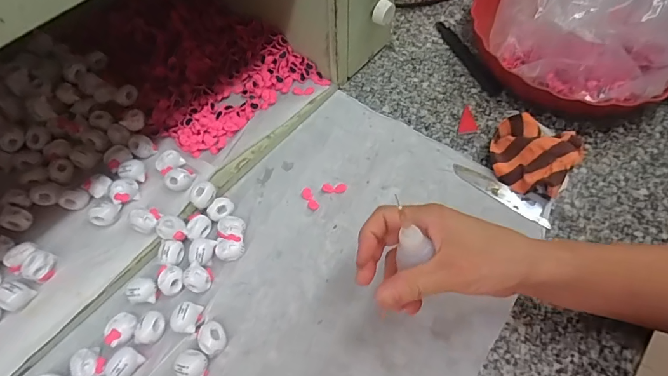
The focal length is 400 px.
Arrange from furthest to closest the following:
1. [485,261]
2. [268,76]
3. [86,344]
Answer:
[268,76] > [86,344] > [485,261]

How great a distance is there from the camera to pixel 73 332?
33.6 centimetres

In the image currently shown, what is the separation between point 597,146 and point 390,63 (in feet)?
0.827

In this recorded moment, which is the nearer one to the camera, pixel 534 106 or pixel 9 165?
pixel 9 165

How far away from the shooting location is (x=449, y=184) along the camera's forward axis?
40.8cm

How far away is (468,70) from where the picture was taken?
489 mm

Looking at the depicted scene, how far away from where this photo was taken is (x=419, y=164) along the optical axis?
41.8cm

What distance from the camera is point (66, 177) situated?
0.388 m

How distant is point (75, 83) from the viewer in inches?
17.06

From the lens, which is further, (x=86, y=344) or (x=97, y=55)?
(x=97, y=55)

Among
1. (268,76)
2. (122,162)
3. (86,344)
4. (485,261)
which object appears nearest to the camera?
(485,261)

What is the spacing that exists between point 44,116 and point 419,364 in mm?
437

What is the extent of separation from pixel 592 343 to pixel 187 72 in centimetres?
47.8

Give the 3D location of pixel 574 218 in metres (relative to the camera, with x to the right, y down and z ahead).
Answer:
(0.236, 0.030, 0.388)

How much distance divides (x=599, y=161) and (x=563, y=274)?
221mm

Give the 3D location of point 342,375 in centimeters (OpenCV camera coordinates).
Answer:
(0.7, 15.1, 31.8)

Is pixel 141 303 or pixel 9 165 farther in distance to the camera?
pixel 9 165

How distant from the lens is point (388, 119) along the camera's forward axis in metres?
0.452

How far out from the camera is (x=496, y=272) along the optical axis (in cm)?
25.7

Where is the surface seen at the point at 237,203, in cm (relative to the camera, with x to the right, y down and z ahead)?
(-9.7, 1.6, 39.7)

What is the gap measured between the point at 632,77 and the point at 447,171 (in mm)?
226

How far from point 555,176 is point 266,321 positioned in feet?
0.990

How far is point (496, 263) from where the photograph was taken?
259 mm
